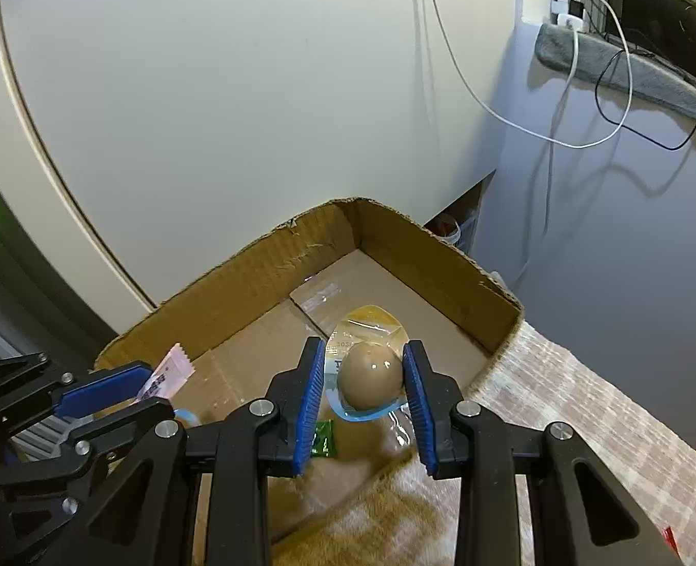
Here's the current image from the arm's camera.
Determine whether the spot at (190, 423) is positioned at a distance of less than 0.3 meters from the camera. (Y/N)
Y.
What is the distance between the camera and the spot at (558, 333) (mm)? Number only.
678
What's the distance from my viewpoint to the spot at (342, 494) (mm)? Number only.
163
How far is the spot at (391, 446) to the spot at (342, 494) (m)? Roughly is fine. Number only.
0.04
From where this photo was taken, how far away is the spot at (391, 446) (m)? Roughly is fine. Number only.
0.18
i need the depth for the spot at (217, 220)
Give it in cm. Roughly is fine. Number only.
25
